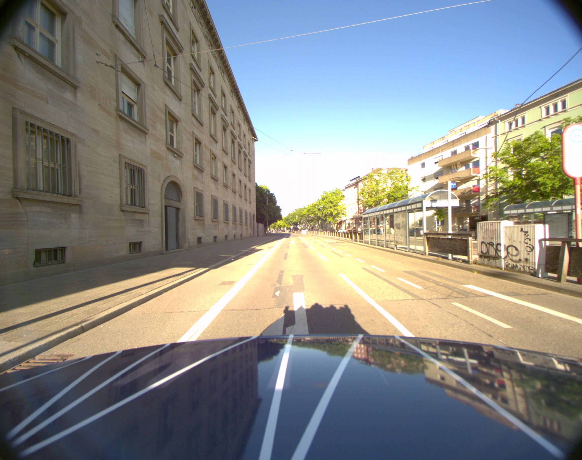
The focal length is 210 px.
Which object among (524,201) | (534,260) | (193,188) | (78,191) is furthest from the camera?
(524,201)

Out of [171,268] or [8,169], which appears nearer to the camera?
[8,169]

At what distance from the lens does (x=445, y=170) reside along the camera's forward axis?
35.3 metres

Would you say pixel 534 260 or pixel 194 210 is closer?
pixel 534 260

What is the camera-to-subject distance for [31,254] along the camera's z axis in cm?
586

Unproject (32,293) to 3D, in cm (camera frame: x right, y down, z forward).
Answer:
(-653, 160, 518)

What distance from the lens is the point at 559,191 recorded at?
68.7ft

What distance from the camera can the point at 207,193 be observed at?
18.1 metres

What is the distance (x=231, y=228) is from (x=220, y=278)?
59.0ft

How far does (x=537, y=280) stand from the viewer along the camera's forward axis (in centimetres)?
518

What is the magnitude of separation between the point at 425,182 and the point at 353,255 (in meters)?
36.6

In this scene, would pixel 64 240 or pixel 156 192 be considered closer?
pixel 64 240

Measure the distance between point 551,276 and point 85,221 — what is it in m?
14.0

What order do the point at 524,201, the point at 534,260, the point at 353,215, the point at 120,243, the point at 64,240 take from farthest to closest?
1. the point at 353,215
2. the point at 524,201
3. the point at 120,243
4. the point at 64,240
5. the point at 534,260

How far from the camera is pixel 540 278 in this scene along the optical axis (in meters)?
5.19

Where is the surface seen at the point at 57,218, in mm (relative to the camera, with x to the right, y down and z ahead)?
(-7440, -352, 6559)

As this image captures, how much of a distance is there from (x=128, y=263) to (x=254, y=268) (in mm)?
5679

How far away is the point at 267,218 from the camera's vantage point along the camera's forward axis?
174ft

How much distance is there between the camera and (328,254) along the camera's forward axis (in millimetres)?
12732

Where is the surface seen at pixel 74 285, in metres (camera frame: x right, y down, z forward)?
(-6.26, 1.60, 5.93)

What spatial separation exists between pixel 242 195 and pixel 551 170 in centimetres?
3269

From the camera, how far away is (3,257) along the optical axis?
5.30 metres

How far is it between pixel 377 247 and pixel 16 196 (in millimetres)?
16715
